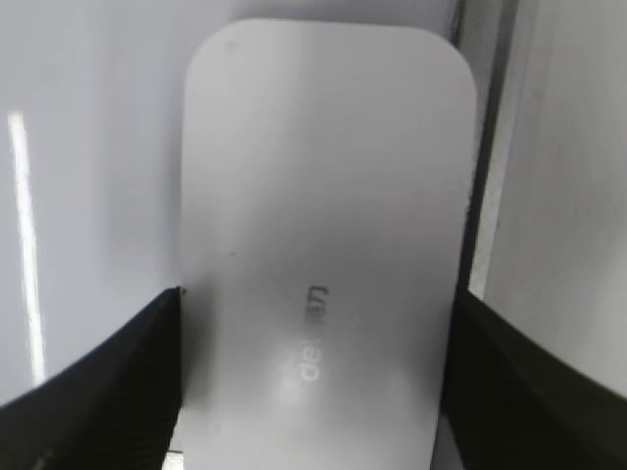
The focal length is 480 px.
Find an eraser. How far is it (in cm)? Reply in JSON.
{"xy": [323, 196], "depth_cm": 10.3}
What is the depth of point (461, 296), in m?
0.109
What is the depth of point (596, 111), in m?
0.132
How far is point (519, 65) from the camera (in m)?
0.123
